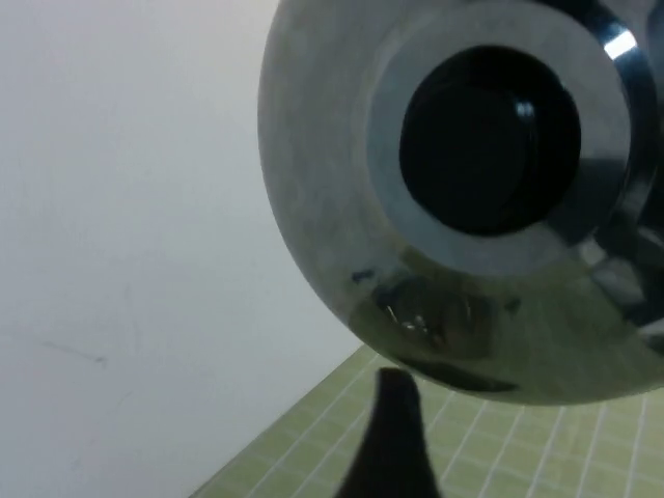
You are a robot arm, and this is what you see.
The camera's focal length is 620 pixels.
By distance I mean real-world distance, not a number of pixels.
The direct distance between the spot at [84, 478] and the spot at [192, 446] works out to 13 cm.
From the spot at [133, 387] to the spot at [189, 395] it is 8 cm.
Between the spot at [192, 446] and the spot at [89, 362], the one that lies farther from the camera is the spot at [192, 446].
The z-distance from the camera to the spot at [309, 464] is 74 cm.
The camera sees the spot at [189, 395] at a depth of 62 cm.
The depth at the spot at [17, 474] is 47 cm.
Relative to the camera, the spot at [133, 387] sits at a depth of 56 cm.
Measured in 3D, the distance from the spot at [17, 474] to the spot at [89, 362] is 10 cm.
